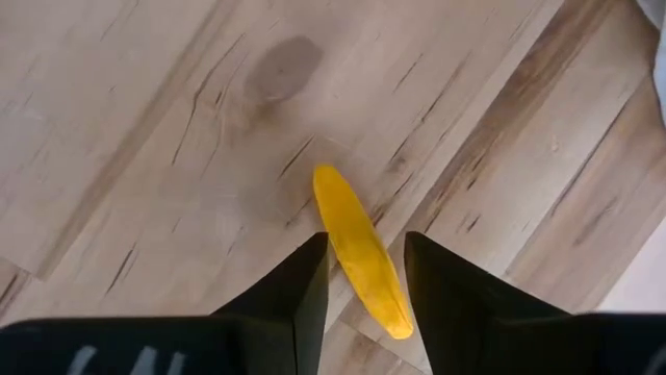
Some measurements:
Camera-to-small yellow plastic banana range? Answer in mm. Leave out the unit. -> 111
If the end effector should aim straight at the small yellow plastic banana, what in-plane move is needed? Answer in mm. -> 2 to the left / 7 down
